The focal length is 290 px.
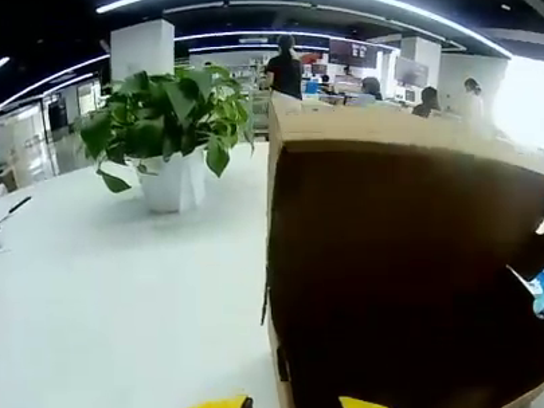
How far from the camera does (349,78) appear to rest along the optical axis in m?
3.124

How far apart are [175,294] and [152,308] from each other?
37 millimetres

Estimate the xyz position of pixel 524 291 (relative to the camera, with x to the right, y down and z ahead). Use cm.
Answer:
(28.6, 8.0, 21.5)

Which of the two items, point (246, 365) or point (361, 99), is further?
point (361, 99)

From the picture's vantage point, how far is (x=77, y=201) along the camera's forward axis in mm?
672

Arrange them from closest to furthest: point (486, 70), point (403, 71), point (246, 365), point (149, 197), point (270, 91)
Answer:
1. point (246, 365)
2. point (149, 197)
3. point (270, 91)
4. point (403, 71)
5. point (486, 70)

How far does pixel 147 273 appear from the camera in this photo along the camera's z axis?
389 mm

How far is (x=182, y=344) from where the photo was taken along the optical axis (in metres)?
0.274

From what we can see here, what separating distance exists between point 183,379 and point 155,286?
0.160m

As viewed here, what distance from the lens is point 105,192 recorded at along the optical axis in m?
0.707

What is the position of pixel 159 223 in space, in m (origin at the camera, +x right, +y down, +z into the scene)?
(-0.222, 0.030, 0.527)

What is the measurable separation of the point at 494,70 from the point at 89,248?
6236 mm

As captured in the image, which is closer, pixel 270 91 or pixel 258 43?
pixel 270 91

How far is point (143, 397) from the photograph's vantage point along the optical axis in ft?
0.684

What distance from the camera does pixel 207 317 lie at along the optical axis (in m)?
0.312

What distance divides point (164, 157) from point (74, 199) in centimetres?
45.3

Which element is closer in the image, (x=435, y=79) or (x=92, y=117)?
(x=92, y=117)

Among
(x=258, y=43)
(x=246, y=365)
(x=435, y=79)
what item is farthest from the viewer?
(x=258, y=43)

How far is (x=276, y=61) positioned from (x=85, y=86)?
4.557 meters

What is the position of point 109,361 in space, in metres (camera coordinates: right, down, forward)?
(-0.190, 0.163, 0.244)

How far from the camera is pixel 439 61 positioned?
16.034ft

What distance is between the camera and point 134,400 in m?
0.205

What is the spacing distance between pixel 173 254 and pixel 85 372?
0.235m
